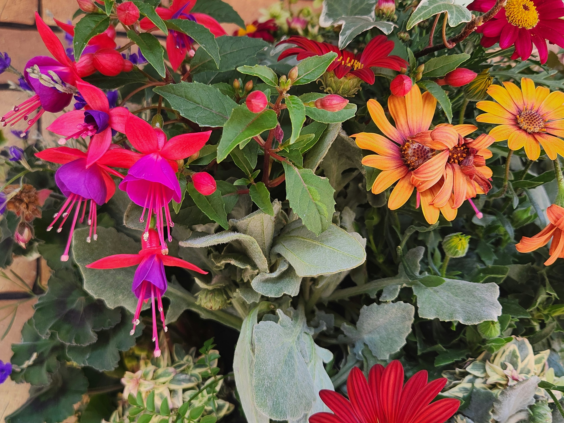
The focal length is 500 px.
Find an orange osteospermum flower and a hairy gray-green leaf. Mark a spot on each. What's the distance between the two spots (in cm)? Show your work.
Orange osteospermum flower: pixel (455, 165), depth ≈ 21.5 cm
Hairy gray-green leaf: pixel (319, 250), depth ≈ 22.6 cm
Gap across the image ≈ 6.9 cm
Depth gap = 22.6 - 21.5 = 1.1 cm
Total distance = √(gap across the image² + depth gap²) = √(6.9² + 1.1²) = 7.0 cm
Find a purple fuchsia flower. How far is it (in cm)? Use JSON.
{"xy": [157, 170], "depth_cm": 17.4}
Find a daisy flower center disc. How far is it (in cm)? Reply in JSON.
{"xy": [416, 154], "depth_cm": 22.5}
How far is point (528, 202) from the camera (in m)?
0.281
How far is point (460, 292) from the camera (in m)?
0.248
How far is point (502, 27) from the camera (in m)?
0.222
